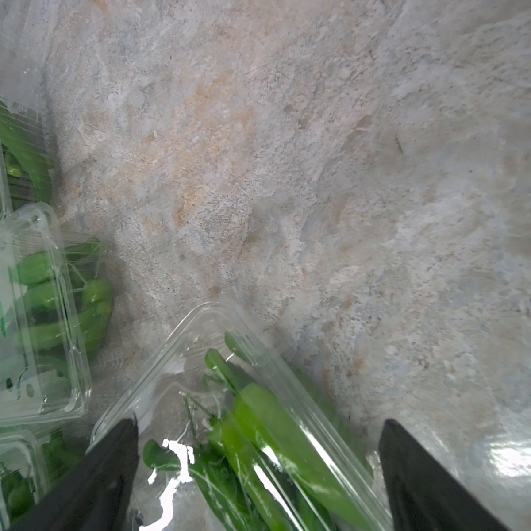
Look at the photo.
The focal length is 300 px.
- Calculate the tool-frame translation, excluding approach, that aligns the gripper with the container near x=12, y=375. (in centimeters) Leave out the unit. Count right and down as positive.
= (-15.7, 5.2)
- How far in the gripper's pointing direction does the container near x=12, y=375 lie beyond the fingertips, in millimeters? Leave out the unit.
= 74
